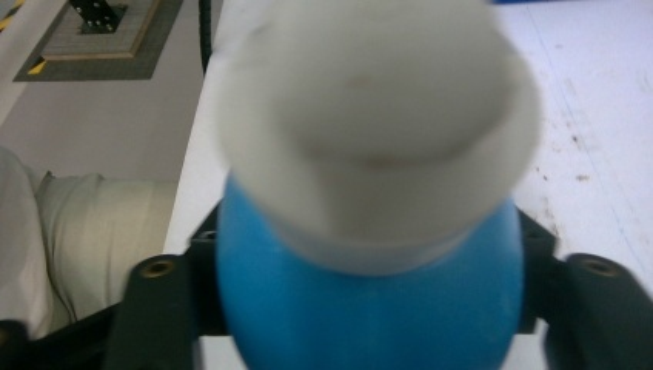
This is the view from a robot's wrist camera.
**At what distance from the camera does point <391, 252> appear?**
0.061 m.

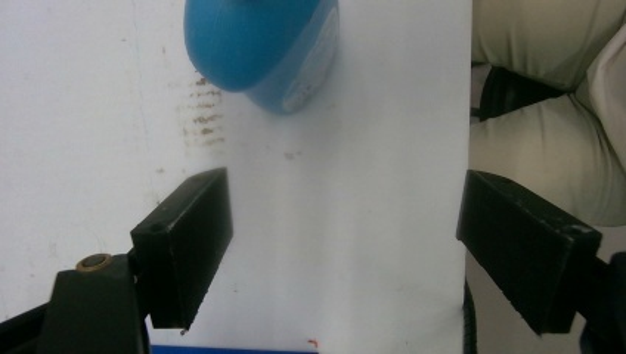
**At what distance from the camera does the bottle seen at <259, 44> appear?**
0.130 m.

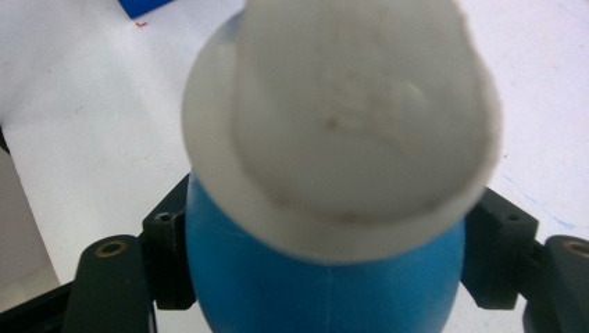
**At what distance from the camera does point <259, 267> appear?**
0.065 m.

